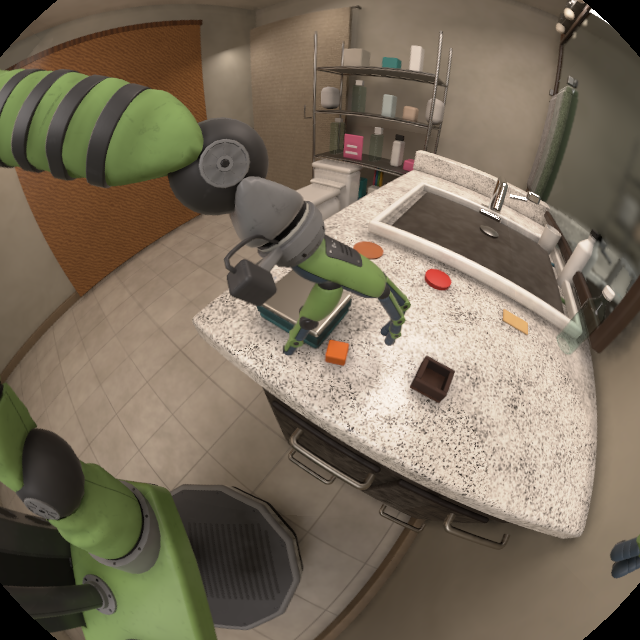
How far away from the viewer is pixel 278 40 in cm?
142.7

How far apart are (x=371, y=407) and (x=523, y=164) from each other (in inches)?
96.00

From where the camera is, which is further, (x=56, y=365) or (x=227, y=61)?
(x=227, y=61)

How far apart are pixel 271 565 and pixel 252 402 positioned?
797mm

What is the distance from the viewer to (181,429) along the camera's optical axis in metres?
1.07

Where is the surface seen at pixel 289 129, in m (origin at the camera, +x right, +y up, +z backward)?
(-0.350, 2.188, -2.271)

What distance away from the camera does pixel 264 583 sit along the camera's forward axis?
0.48m

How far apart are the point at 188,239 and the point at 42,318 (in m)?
1.82

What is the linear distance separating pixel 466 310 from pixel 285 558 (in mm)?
912

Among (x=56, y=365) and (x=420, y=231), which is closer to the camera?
(x=420, y=231)

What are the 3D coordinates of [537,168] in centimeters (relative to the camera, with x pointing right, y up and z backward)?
(136.8, 95.3, -93.0)

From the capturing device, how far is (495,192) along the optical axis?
68.8 cm

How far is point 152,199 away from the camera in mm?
1945

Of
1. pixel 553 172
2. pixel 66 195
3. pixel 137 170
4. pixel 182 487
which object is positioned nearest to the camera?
pixel 137 170

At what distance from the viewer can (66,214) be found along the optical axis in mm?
1213

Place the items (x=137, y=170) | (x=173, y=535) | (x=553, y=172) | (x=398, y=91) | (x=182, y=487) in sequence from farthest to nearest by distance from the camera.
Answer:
(x=398, y=91) > (x=553, y=172) > (x=182, y=487) > (x=173, y=535) > (x=137, y=170)

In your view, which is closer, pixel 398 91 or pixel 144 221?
pixel 398 91

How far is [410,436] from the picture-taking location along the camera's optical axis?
0.941ft

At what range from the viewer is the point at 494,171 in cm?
155.5

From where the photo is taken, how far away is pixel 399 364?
359mm

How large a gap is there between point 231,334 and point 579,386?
2.321ft

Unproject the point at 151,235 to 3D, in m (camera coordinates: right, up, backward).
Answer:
(-1.806, 0.906, -2.146)

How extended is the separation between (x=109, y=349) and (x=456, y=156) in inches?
128.37
